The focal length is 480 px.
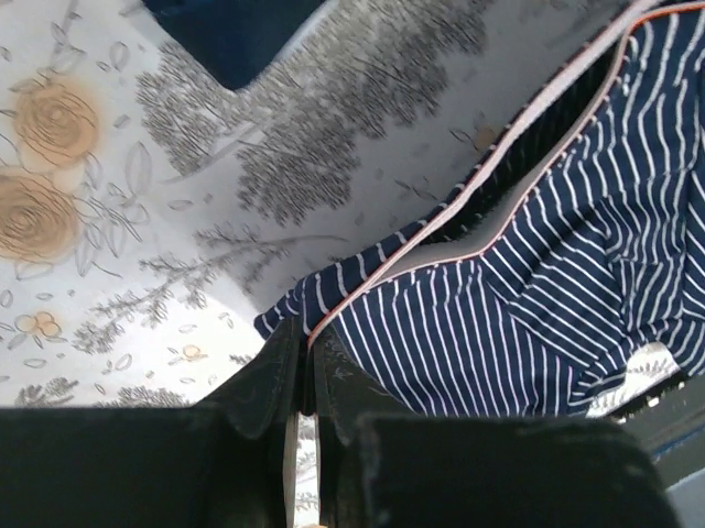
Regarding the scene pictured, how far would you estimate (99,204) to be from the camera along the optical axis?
17.5 cm

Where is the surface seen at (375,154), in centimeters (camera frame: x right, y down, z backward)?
(0.9, -4.4, -19.4)

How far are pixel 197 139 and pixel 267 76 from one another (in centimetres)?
3.4

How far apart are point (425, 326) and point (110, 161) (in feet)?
0.523

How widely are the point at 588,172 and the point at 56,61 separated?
0.210 metres

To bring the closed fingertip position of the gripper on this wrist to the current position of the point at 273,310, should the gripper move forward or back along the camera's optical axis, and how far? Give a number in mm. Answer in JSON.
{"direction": "forward", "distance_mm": 69}

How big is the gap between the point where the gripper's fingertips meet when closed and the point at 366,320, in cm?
8.4

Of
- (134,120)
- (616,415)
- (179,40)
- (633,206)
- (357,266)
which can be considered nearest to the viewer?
(179,40)

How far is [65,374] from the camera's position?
0.211 metres

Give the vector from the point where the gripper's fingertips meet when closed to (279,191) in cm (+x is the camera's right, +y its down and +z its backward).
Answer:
(-1.5, -5.0, -4.3)

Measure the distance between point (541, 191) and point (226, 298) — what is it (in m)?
0.146

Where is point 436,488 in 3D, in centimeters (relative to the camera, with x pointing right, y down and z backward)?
(0.5, 1.5, -3.1)

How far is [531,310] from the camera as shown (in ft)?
0.794

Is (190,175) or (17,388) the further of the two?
(17,388)

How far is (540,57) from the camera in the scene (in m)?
0.190

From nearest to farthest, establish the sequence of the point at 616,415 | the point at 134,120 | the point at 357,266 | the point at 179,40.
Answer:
the point at 179,40
the point at 134,120
the point at 357,266
the point at 616,415

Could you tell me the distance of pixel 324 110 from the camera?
0.589ft

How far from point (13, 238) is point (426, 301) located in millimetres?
179

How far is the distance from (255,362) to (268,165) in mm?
104

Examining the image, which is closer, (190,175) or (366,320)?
(190,175)

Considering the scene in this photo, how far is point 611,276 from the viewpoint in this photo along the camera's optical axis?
9.47 inches

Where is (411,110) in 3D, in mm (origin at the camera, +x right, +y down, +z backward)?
(23, -60, -188)

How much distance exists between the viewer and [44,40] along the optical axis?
0.474ft

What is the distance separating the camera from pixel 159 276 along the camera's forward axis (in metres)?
0.198

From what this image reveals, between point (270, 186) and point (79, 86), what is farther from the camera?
point (270, 186)

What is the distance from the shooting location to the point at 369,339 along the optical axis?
9.27 inches

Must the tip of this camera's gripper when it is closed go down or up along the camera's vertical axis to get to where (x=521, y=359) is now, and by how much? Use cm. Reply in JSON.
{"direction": "down", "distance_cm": 3.0}
